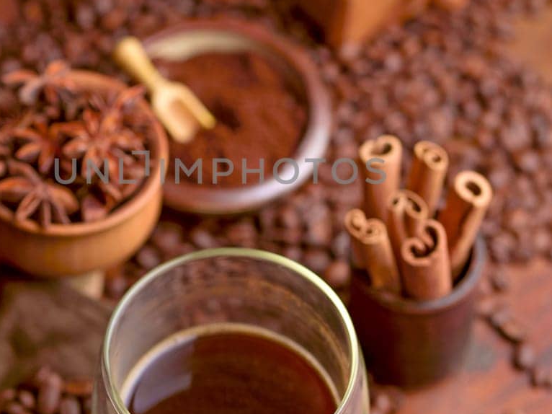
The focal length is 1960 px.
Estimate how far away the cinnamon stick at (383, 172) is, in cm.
70.3
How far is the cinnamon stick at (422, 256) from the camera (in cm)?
69.6
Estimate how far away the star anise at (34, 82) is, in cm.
73.6
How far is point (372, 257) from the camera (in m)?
0.699
